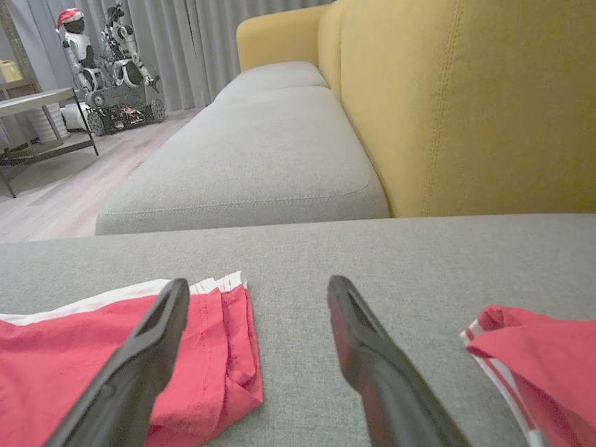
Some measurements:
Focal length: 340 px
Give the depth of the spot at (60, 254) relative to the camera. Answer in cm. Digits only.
41.0
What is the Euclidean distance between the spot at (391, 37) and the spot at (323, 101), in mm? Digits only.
564
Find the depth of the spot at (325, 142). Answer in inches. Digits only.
30.6
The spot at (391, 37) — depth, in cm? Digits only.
64.1
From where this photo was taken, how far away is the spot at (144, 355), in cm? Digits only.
7.2
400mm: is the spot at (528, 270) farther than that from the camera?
no
